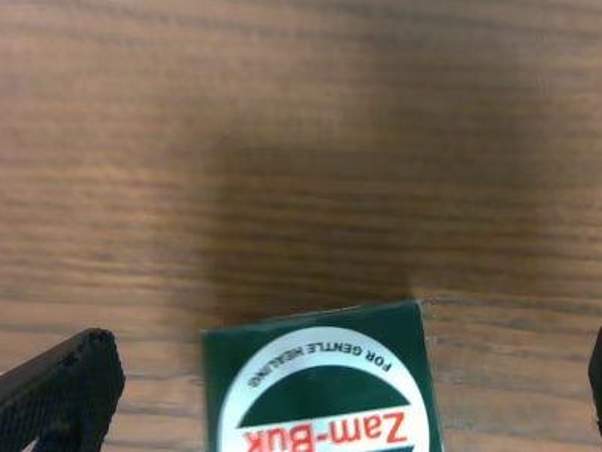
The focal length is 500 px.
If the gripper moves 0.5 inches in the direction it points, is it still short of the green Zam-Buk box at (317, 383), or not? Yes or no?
yes
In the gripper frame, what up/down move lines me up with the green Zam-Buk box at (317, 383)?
1.4 inches down
